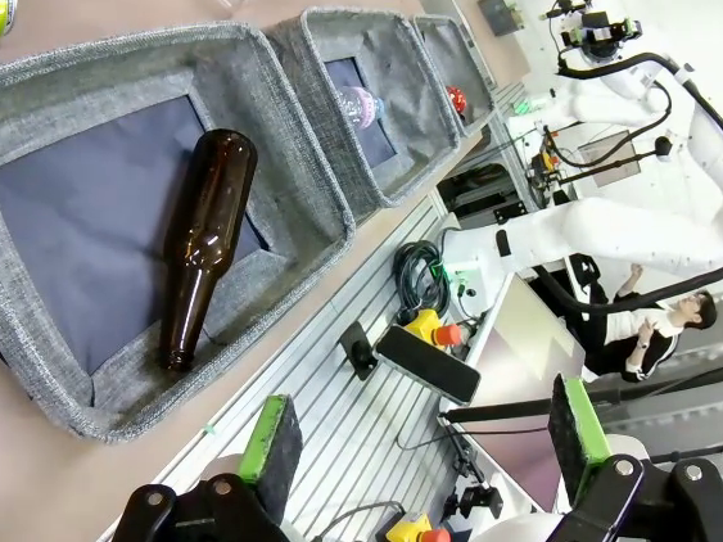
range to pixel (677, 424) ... 2.354 meters
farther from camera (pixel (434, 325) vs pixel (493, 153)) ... pixel (493, 153)
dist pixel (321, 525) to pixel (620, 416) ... 2.883 meters
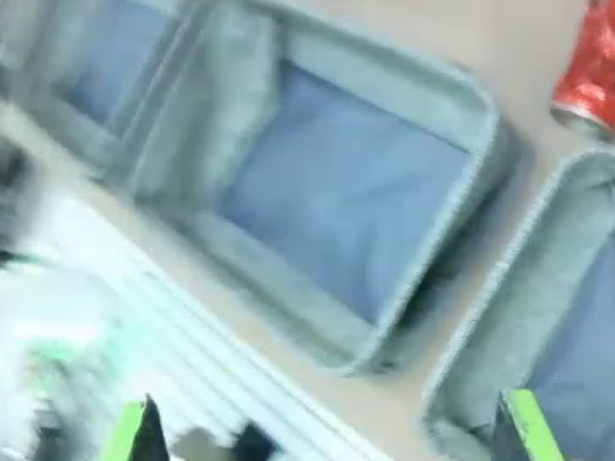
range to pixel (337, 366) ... 0.415 meters
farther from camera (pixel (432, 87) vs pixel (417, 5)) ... pixel (417, 5)
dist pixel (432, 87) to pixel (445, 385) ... 0.220 meters
